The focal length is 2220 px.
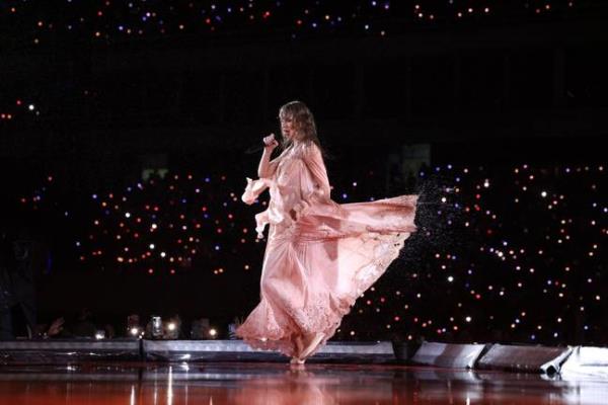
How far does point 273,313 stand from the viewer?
1919cm

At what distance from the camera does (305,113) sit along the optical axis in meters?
19.6

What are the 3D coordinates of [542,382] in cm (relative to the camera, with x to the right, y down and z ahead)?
(167, 126, 1555)

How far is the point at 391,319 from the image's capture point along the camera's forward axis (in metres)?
28.3

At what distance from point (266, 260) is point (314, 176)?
85cm

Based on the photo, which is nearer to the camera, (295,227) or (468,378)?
(468,378)

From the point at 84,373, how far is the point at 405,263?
37.3ft

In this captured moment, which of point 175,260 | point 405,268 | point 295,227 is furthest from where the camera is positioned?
point 175,260

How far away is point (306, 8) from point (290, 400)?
25.7 m

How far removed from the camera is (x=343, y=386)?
1367cm

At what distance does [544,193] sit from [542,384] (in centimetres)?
1329

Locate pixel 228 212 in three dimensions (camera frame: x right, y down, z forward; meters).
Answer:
(-1.09, 0.14, 32.16)

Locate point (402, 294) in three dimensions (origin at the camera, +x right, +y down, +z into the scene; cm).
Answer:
(126, 117, 2823)

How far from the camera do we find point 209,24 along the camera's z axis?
38.6 m

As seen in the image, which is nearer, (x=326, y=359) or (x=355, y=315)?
(x=326, y=359)

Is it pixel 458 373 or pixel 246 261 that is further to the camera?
pixel 246 261

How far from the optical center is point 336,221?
19516 mm

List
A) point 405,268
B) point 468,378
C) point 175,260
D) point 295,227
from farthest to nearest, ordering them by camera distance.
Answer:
point 175,260 → point 405,268 → point 295,227 → point 468,378

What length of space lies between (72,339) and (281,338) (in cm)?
325

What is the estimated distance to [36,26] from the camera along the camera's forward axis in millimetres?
35812

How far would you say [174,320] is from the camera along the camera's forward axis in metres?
28.6

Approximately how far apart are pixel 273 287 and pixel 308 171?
110 cm

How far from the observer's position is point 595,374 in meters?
17.4
